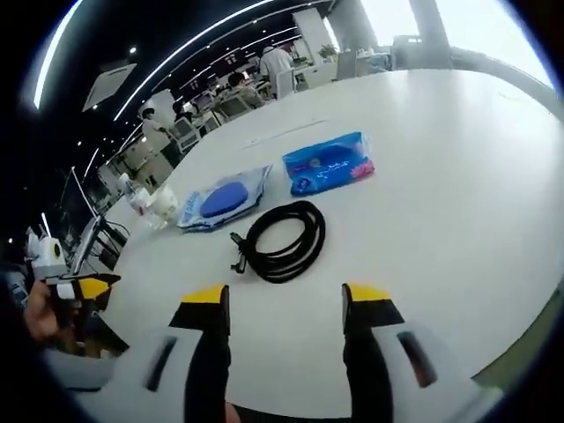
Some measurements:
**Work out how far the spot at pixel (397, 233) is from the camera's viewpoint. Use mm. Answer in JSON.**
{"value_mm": 170}

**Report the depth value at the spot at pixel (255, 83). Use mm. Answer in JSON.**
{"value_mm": 2059}

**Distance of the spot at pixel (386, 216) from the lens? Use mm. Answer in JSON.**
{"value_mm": 190}

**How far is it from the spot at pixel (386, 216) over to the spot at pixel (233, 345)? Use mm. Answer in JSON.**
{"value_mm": 219}

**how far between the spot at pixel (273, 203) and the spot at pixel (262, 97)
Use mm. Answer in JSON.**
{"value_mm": 2381}

